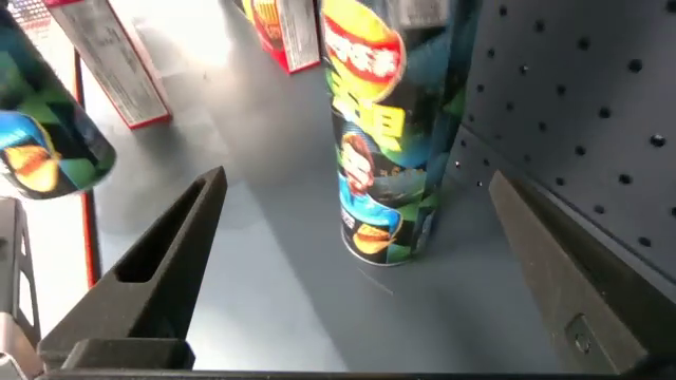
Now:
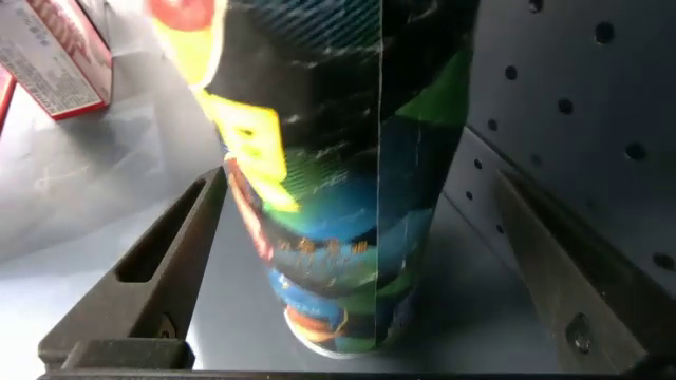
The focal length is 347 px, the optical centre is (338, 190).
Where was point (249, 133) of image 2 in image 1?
[386, 120]
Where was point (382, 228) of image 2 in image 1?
[430, 161]
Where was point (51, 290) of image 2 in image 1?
hidden
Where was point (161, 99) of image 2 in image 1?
[214, 110]
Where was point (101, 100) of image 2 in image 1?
[167, 112]
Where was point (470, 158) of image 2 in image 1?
[460, 139]
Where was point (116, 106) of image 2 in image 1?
[178, 115]
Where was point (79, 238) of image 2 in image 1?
hidden
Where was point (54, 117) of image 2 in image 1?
[131, 127]
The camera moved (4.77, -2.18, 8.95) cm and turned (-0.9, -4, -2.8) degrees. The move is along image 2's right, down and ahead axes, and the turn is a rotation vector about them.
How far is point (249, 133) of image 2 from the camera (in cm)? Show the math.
Same point in image 1: (386, 120)
Lens distortion: small
With the camera's turn undone = (386, 120) rotated by (0.9, 4, 2.8) degrees = (415, 116)
Disparity in x = 415 - 249 = 166 px
Pixels from centre = 415 - 338 = 77 px
Depth = (focal length × move right - pixels from centre × move ahead) / disparity = (347 × 4.77 - 77 × 8.95) / 166 = (1655.19 - 689.15) / 166 = 966.04 / 166 = 5.8 cm
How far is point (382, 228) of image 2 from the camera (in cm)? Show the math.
Same point in image 1: (430, 161)
Lens distortion: small
With the camera's turn undone = (430, 161) rotated by (0.9, 4, 2.8) degrees = (458, 160)
Disparity in x = 458 - 382 = 76 px
Pixels from centre = 458 - 338 = 120 px
Depth = (focal length × move right - pixels from centre × move ahead) / disparity = (347 × 4.77 - 120 × 8.95) / 76 = (1655.19 - 1074) / 76 = 581.19 / 76 = 7.6 cm
